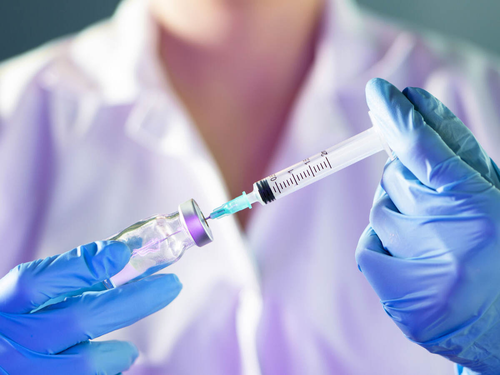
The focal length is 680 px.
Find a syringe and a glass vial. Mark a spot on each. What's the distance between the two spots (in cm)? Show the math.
Syringe: pixel (309, 170), depth: about 29.8 cm
Glass vial: pixel (160, 242), depth: about 29.1 cm
Offset in the image plane: about 7.1 cm
Depth offset = 29.8 - 29.1 = 0.7 cm
Distance = sqrt(offset in the image plane^2 + depth offset^2) = sqrt(7.1^2 + 0.7^2) = 7.1 cm
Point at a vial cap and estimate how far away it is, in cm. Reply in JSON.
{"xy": [195, 223], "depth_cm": 27.8}
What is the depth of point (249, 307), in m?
0.358
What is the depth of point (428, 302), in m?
0.270
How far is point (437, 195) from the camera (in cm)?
26.9
